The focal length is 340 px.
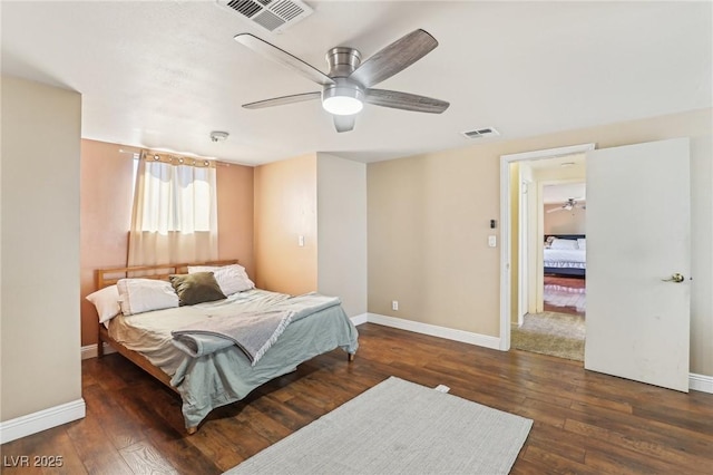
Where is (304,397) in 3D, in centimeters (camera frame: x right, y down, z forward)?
(-43, 133, 279)

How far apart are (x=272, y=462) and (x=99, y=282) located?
3.05 metres

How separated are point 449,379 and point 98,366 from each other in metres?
3.54

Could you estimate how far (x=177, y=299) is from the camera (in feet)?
12.2

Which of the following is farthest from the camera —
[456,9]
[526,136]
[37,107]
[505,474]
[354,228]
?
[354,228]

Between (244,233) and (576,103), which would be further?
(244,233)

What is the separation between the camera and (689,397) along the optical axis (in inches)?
109

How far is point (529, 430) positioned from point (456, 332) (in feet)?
6.53

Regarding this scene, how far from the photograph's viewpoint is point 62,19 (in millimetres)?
1637

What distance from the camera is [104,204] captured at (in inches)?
151

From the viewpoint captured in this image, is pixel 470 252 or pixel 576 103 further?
pixel 470 252

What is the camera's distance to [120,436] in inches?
88.6

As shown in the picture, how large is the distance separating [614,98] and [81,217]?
17.1ft

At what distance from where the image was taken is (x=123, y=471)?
1.92 meters

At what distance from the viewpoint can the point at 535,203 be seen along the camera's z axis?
573cm

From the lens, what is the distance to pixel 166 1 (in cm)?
150

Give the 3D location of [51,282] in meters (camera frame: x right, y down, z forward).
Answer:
(-2.18, 0.32, 2.40)

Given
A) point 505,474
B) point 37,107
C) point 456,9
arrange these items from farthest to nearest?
point 37,107, point 505,474, point 456,9

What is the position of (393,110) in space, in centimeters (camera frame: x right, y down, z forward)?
(32, -110, 291)

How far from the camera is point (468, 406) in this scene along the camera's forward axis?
8.57 ft

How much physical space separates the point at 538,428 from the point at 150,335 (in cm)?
306

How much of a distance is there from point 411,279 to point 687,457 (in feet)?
10.0

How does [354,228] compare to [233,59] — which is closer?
[233,59]
